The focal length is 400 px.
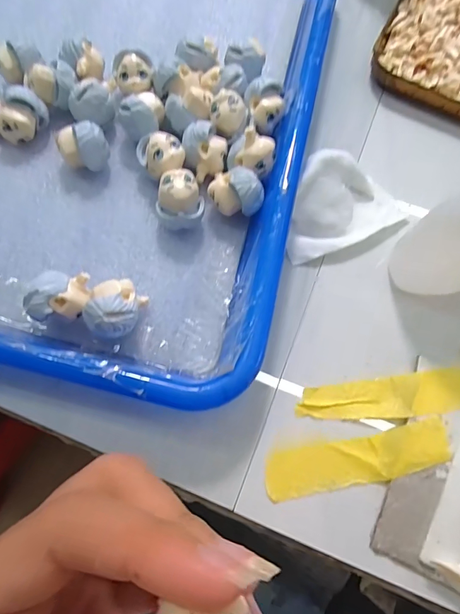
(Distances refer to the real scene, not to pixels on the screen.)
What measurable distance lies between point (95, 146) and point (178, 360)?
11.8 cm

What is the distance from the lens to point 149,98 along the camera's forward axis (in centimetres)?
21.6

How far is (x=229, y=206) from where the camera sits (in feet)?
0.666

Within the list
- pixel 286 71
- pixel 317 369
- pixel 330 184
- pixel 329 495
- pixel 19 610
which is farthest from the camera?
pixel 286 71

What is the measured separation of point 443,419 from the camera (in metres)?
0.186

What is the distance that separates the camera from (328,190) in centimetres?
22.0

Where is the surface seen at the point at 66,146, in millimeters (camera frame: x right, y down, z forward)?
(-83, -82, 202)

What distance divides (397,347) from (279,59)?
0.196 m

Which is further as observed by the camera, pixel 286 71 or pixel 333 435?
pixel 286 71

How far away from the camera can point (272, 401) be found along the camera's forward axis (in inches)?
7.40

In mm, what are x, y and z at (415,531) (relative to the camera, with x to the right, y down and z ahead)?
(79, 96, 170)

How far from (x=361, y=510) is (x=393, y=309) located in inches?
3.89

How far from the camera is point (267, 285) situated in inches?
7.06

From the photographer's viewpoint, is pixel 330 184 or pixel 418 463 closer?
pixel 418 463

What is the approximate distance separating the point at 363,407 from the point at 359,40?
25.4 cm

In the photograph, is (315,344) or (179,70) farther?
(179,70)

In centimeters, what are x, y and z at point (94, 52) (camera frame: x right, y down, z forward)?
(-7.8, -14.7, 23.0)

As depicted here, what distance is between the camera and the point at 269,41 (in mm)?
265

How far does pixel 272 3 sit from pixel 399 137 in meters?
0.132

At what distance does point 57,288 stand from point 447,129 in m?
0.249

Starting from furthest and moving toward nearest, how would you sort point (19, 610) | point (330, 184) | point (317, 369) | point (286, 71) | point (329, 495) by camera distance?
point (286, 71), point (330, 184), point (317, 369), point (329, 495), point (19, 610)

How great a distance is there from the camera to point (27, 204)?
0.682 feet

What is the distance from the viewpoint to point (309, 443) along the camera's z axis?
183mm
